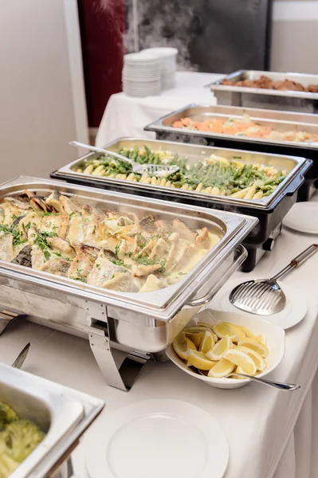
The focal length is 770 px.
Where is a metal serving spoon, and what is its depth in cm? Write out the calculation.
Pixel: (135, 165)
Edges: (68, 143), (175, 172)
Size in the image = sqrt((175 - 68)^2 + (172 - 143)^2) = 111 px
Physical size ≈ 26.2 cm
Distance from the camera = focal length * physical size / size in the image = 770 * 26.2 / 111 = 181.7 cm
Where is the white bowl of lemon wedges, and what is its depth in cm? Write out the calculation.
Pixel: (227, 347)
Edges: (166, 350), (284, 345)
Size in the image = sqrt((284 - 166)^2 + (350 - 345)^2) = 118 px
Physical size ≈ 20.0 cm
Distance from the camera = focal length * physical size / size in the image = 770 * 20.0 / 118 = 130.5 cm
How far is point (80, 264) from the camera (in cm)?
135.4
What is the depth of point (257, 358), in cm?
128.0
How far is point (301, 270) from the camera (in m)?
1.601
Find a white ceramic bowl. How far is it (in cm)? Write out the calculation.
Pixel: (254, 328)
Edges: (168, 356), (284, 336)
Size in the image = sqrt((284 - 168)^2 + (356 - 336)^2) = 118 px
Physical size ≈ 20.4 cm
Distance from the camera = focal length * physical size / size in the image = 770 * 20.4 / 118 = 133.1 cm
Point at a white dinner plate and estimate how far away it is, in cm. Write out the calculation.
Pixel: (278, 319)
Edges: (214, 295), (306, 310)
Size in the image = sqrt((306 - 214)^2 + (310 - 295)^2) = 93 px
Physical size ≈ 17.7 cm
Distance from the camera = focal length * physical size / size in the image = 770 * 17.7 / 93 = 146.5 cm
